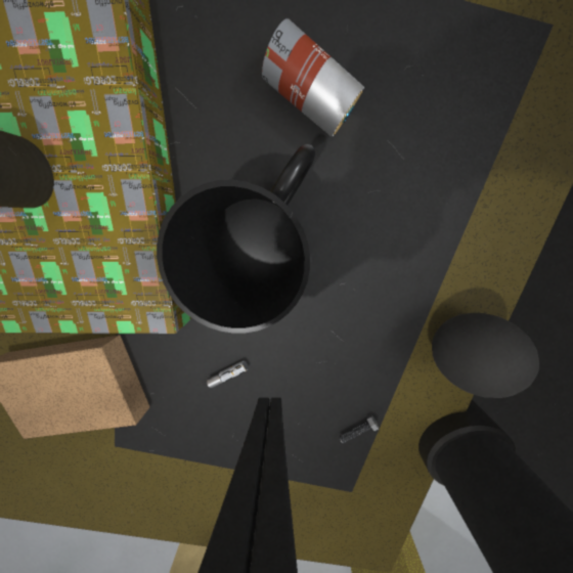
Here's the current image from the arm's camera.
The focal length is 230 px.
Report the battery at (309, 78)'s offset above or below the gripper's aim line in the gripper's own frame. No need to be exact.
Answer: Approximately 184 mm up.
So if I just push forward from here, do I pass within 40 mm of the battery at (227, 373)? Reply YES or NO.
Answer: NO
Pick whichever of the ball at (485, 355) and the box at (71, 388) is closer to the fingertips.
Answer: The ball sits closer.
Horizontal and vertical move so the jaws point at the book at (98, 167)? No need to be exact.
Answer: Jog 124 mm to the left and 136 mm up.
